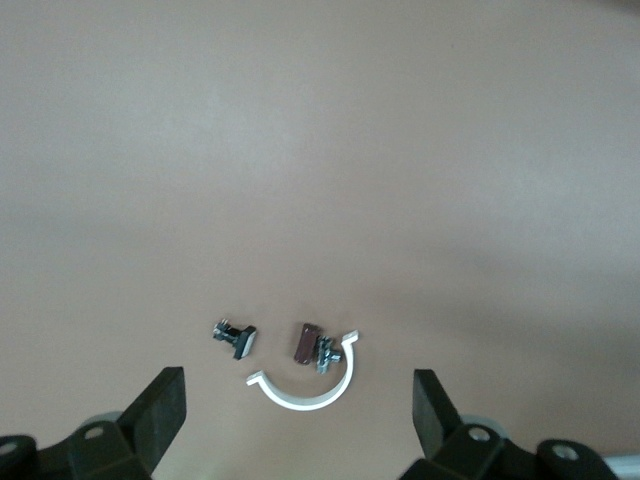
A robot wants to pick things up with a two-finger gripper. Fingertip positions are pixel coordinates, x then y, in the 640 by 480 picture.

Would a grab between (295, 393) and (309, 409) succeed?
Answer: No

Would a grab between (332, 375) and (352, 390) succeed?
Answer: Yes

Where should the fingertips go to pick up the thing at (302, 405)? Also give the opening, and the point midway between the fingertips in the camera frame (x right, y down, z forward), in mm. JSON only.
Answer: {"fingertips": [[321, 384], [332, 407]], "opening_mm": 46, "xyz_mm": [7, 254, 648]}

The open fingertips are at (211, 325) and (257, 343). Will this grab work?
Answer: Yes

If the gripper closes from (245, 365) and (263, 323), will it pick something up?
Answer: No

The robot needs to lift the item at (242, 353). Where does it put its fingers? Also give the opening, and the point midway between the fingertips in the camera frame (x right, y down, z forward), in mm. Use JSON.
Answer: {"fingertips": [[230, 356], [237, 322]], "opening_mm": 60, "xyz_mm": [-148, 158, 638]}

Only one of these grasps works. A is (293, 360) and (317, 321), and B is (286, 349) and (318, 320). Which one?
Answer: A

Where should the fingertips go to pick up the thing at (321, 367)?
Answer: [[295, 329], [335, 365]]

